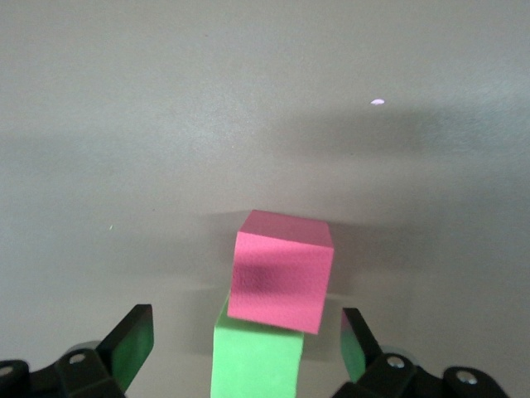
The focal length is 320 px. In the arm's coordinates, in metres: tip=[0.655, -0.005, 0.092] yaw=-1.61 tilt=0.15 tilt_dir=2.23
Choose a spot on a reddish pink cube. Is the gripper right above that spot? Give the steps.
Reddish pink cube: at (282, 269)
Going straight down, the gripper lands at: (258, 288)
Offset right in the picture ~ 0.015 m
Offset up in the picture ~ 0.014 m
Picture right, in the arm's axes = (cos(yaw), sin(yaw)) = (cos(-1.61), sin(-1.61)) = (-0.039, -0.999)
Picture up, in the arm's axes = (-sin(yaw), cos(yaw)) = (0.999, -0.039)
Move = offset right * picture right + offset up * picture up = 0.015 * (-0.039, -0.999) + 0.014 * (0.999, -0.039) = (0.013, -0.016) m
Target = tip + move = (0.655, -0.005) + (0.013, -0.016) = (0.668, -0.021) m
Distance to move = sqrt(0.013**2 + (-0.016)**2) = 0.021 m
Lined up (within 0.02 m)? 0.021 >= 0.02, so no
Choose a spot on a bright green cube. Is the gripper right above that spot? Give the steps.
Bright green cube: at (255, 361)
Going straight down, the gripper lands at: (258, 288)
Offset right in the picture ~ -0.004 m
Offset up in the picture ~ -0.053 m
Picture right, in the arm's axes = (cos(yaw), sin(yaw)) = (cos(-1.61), sin(-1.61)) = (-0.039, -0.999)
Picture up, in the arm's axes = (-sin(yaw), cos(yaw)) = (0.999, -0.039)
Move = offset right * picture right + offset up * picture up = -0.004 * (-0.039, -0.999) + (-0.053) * (0.999, -0.039) = (-0.053, 0.006) m
Target = tip + move = (0.655, -0.005) + (-0.053, 0.006) = (0.602, 0.001) m
Distance to move = sqrt((-0.053)**2 + 0.006**2) = 0.053 m
Lined up (within 0.02 m)? 0.053 >= 0.02, so no
